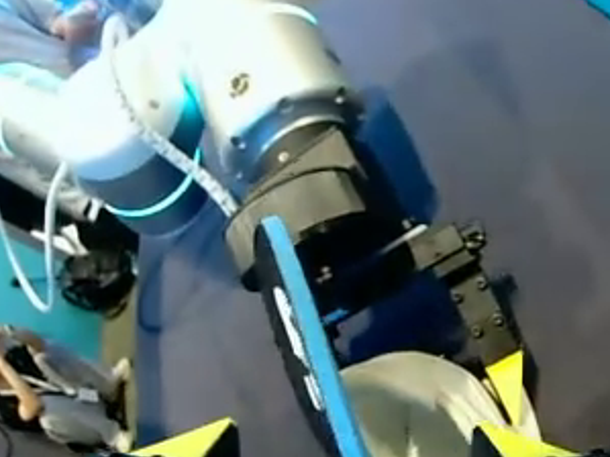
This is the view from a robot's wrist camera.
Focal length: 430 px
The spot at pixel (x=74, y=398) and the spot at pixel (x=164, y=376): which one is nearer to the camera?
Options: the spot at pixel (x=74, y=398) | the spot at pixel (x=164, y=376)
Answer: the spot at pixel (x=164, y=376)
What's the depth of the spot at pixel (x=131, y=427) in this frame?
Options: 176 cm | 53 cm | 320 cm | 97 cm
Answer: 176 cm
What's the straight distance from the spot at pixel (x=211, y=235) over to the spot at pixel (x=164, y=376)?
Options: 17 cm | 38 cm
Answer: 17 cm
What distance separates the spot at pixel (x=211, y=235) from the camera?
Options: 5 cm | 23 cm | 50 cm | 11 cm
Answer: 50 cm
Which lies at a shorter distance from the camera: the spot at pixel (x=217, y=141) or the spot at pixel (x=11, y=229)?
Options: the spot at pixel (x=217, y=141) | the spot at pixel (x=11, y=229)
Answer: the spot at pixel (x=217, y=141)
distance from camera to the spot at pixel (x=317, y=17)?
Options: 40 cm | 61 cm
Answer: 61 cm
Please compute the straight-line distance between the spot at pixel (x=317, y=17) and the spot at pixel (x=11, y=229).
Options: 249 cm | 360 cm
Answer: 249 cm
